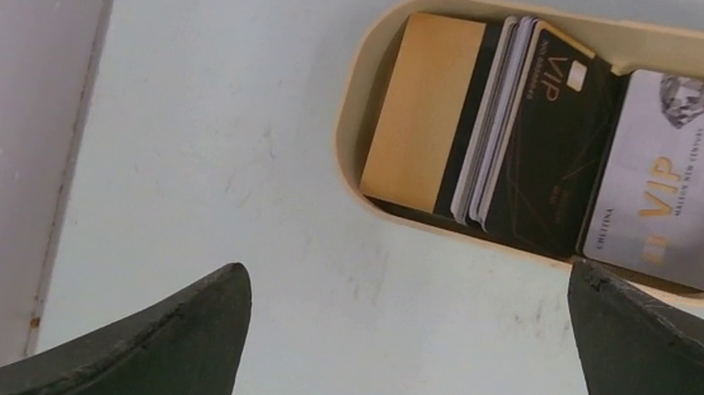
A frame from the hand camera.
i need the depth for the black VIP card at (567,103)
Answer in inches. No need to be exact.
9 inches from the camera.
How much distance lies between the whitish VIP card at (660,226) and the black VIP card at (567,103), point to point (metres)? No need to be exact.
I get 0.06 metres.
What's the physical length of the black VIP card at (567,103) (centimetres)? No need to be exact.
Somewhere around 9 centimetres.
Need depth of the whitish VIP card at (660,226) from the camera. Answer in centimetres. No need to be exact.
About 23 centimetres from the camera.
